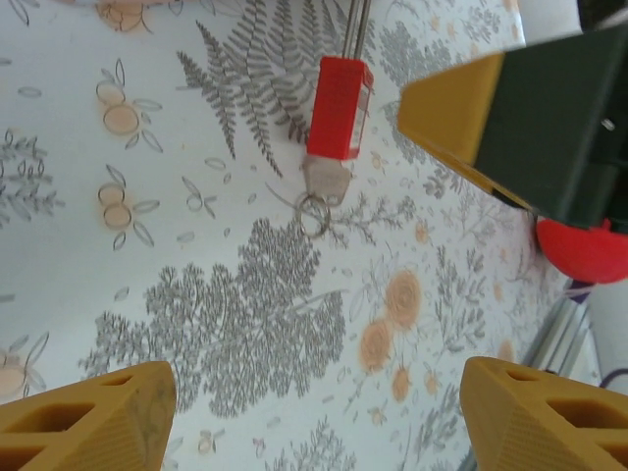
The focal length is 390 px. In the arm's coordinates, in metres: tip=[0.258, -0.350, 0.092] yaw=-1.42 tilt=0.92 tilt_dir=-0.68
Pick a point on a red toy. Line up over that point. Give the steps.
Red toy: at (592, 255)
Where the gripper would land: (174, 345)
Gap right in the picture ≈ 0.427 m
Gap up in the picture ≈ 0.046 m
Picture right, in the arm's axes = (cos(yaw), sin(yaw)) = (cos(-1.42), sin(-1.42)) = (0.150, -0.989)
Picture up, in the arm's axes = (-sin(yaw), cos(yaw)) = (0.989, 0.150)
Move = gap right * picture right + gap up * picture up = 0.427 * (0.150, -0.989) + 0.046 * (0.989, 0.150) = (0.110, -0.415) m
New position = tip + move = (0.258, -0.350) + (0.110, -0.415) = (0.368, -0.765) m
Length of the move = sqrt(0.110^2 + (-0.415)^2) = 0.429 m
Lined up before the move (within 0.02 m)? 0.429 >= 0.02, so no
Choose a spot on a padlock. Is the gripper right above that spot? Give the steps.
Padlock: at (345, 78)
Where the gripper would land: (174, 345)
Gap right in the picture ≈ 0.058 m
Gap up in the picture ≈ 0.115 m
Picture right, in the arm's axes = (cos(yaw), sin(yaw)) = (cos(-1.42), sin(-1.42)) = (0.150, -0.989)
Picture up, in the arm's axes = (-sin(yaw), cos(yaw)) = (0.989, 0.150)
Move = gap right * picture right + gap up * picture up = 0.058 * (0.150, -0.989) + 0.115 * (0.989, 0.150) = (0.122, -0.040) m
New position = tip + move = (0.258, -0.350) + (0.122, -0.040) = (0.380, -0.390) m
Length of the move = sqrt(0.122^2 + (-0.040)^2) = 0.128 m
Lined up (within 0.02 m)? 0.128 >= 0.02, so no
